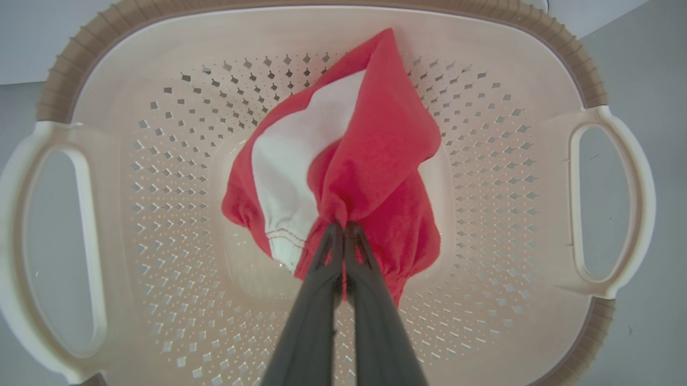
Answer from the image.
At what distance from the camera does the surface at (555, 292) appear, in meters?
It's about 0.147 m away.
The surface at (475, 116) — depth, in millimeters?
The depth is 175 mm.
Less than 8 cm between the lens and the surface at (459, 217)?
no
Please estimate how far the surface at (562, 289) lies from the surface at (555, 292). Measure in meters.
I get 0.004 m.
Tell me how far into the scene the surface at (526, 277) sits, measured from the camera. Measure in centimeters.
Depth: 16.3 cm.
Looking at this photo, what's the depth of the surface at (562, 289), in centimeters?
Roughly 14.4 cm.
